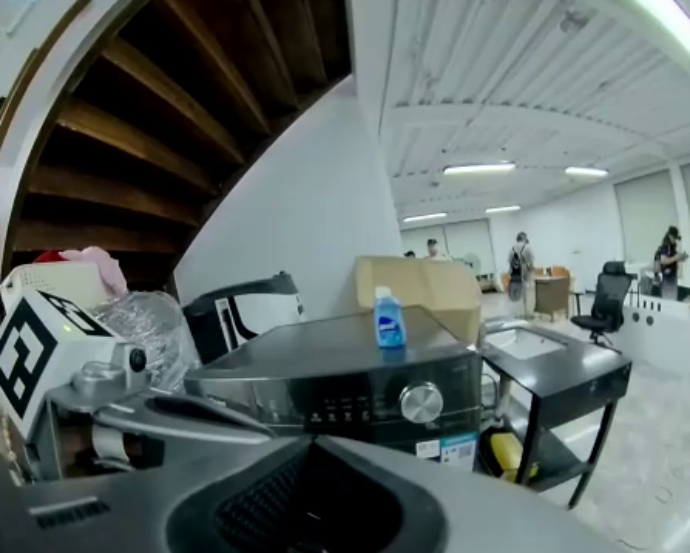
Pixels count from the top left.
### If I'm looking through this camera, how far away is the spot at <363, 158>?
~160.4 cm

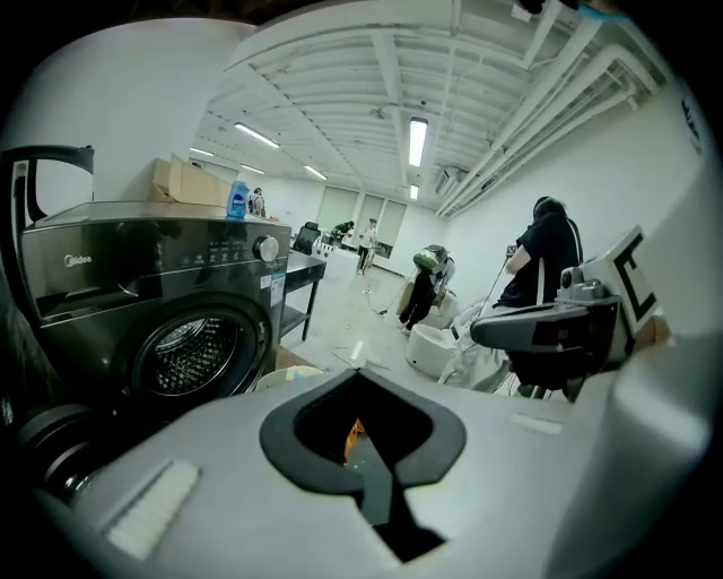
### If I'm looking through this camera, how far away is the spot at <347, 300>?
~293.1 cm

